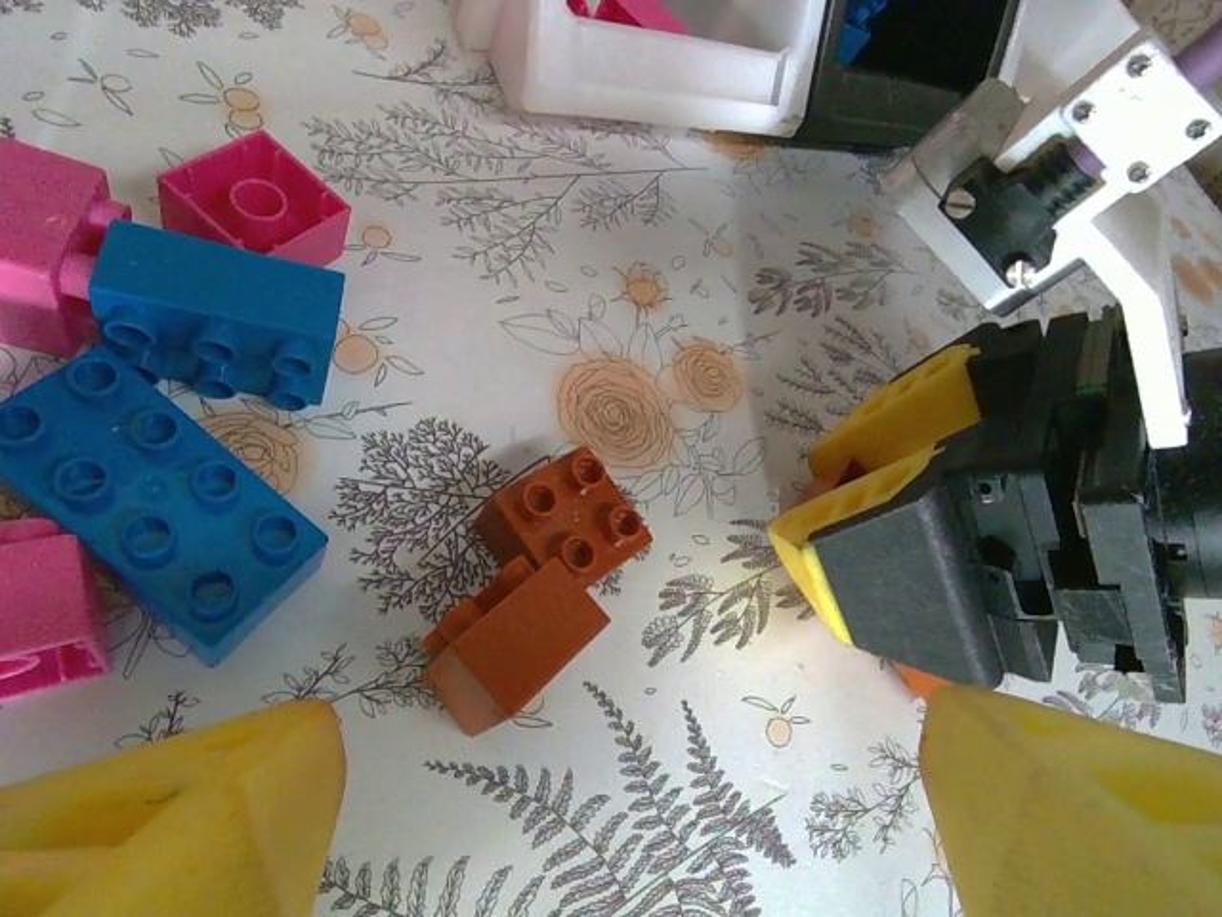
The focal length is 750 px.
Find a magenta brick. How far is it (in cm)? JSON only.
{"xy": [243, 195], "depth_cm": 18.5}
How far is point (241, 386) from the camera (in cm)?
17.7
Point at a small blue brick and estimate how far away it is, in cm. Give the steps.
Location: (205, 545)
Endpoints: (27, 388), (274, 607)
Size in the image = sqrt((274 - 27)^2 + (607 - 388)^2) = 330 px
True size ≈ 6.4 cm
Distance from the camera = focal length * true size / size in the image = 750 * 6.4 / 330 = 14.5 cm
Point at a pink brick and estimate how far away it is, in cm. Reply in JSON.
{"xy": [58, 209], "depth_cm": 15.2}
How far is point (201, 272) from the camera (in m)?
0.16
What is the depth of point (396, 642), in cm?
17.4
